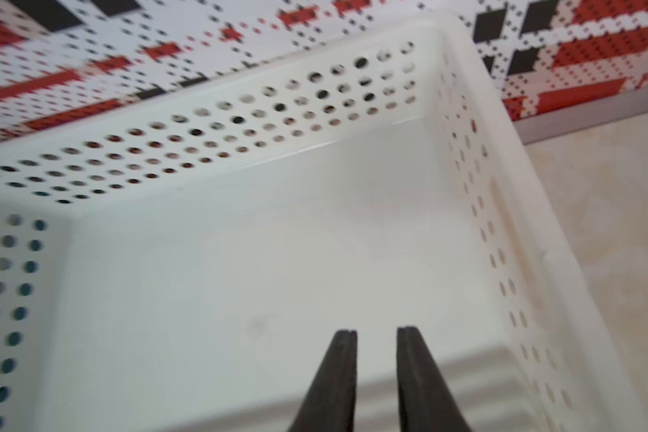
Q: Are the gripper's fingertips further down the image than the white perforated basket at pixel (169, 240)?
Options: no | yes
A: yes
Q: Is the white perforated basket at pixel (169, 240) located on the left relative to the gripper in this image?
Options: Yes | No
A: Yes
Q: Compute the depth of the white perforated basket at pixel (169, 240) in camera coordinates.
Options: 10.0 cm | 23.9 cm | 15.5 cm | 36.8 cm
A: 23.9 cm
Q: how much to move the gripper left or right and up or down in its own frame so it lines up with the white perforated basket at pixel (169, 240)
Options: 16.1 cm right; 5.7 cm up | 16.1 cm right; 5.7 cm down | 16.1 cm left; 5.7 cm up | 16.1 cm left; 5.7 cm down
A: 16.1 cm left; 5.7 cm down
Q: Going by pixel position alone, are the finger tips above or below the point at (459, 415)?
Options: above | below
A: above
